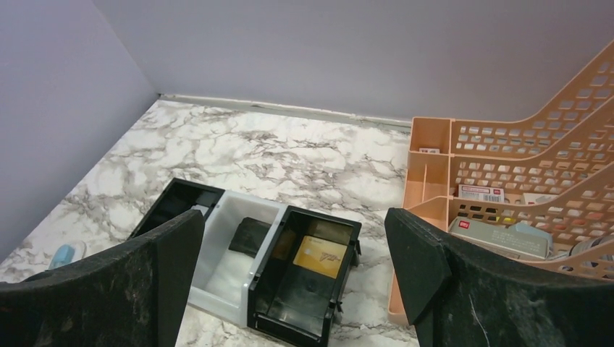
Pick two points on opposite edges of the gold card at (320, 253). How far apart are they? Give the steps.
Physical size ≈ 5.3 cm
Endpoints: (314, 271), (325, 240)
Apparent size = √((325 - 314)² + (271 - 240)²) = 33 px
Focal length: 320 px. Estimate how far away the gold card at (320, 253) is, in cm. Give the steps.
Distance = focal length · physical size / apparent size = 320 · 5.3 / 33 = 51.4 cm
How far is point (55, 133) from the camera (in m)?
0.722
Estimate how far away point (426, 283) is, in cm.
10.3
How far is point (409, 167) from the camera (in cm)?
52.7
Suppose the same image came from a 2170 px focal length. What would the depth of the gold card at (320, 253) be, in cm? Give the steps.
Distance = focal length · physical size / apparent size = 2170 · 5.3 / 33 = 348.5 cm
